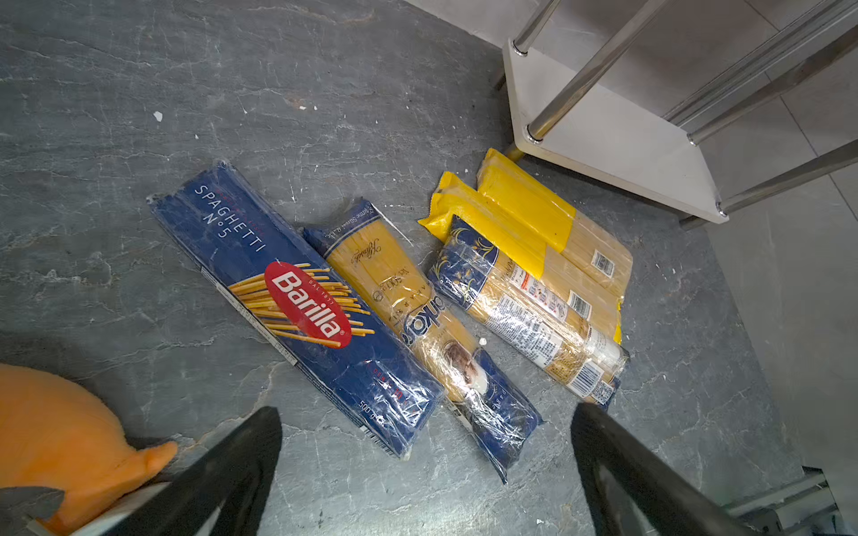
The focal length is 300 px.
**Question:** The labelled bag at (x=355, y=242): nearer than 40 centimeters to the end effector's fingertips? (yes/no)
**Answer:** yes

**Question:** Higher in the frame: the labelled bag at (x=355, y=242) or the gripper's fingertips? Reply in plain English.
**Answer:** In the frame, the labelled bag at (x=355, y=242) appears higher than the gripper's fingertips.

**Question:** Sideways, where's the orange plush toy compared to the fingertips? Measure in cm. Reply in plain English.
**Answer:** The horizontal offset in the image from the tool tip to the orange plush toy is 18.9 centimeters left.

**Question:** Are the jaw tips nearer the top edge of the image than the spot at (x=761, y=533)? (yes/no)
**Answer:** Yes.

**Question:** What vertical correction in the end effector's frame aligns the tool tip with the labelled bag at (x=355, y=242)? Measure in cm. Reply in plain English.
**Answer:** The TCP, moving up or down in the gripper's frame to center on the labelled bag at (x=355, y=242), needs to go 2.9 centimeters down.

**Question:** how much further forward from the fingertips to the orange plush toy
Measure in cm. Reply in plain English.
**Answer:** Counting only the direction the gripper points, the orange plush toy is ahead of the jaw tips by 4.2 centimeters.

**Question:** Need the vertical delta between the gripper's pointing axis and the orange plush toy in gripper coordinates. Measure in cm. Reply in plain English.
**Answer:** In the gripper frame, the vertical correction needed to align with the orange plush toy is 9.2 centimeters down.

